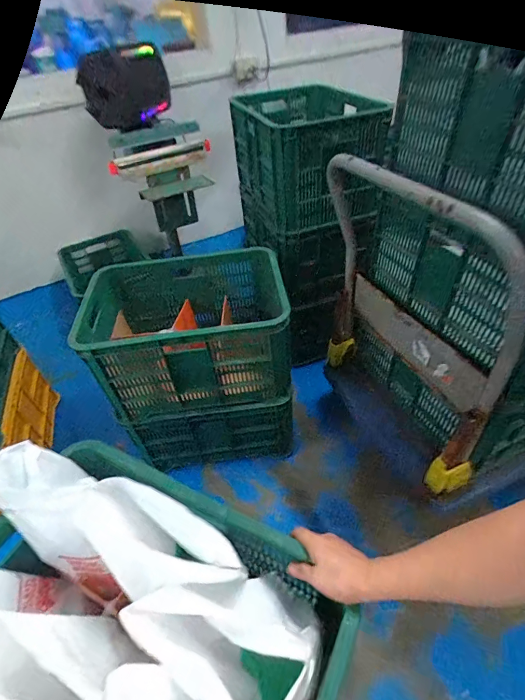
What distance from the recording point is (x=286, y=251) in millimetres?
1224

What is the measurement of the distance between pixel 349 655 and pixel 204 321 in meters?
0.975

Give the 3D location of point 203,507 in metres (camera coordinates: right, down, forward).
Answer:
(-0.192, 0.514, 1.217)

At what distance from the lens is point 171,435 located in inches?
43.48

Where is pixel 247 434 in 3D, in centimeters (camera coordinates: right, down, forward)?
(-4.7, 25.9, 114.5)

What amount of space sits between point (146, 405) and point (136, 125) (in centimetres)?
107.1

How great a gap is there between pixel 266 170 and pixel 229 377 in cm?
63.1

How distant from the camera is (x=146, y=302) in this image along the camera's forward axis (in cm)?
115.4

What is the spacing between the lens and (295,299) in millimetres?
1365

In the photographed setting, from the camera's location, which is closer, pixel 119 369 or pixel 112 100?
pixel 119 369

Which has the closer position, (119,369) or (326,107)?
(119,369)

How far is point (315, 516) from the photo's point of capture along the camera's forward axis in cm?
109.5

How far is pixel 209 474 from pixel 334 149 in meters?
1.050

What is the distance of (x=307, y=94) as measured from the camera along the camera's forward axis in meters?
1.143

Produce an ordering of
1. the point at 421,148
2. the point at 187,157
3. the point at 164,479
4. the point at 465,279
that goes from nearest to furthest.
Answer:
1. the point at 465,279
2. the point at 421,148
3. the point at 164,479
4. the point at 187,157

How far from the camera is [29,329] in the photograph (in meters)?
1.483

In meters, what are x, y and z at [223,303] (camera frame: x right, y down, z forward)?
(-0.125, -0.148, 1.190)

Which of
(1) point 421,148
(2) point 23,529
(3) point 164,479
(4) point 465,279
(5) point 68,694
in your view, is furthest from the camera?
(3) point 164,479

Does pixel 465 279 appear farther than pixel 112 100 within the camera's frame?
No

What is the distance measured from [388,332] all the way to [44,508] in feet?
2.647

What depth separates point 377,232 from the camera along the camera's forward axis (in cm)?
94.2

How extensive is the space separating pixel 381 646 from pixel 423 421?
551mm

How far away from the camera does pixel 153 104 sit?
1396 mm
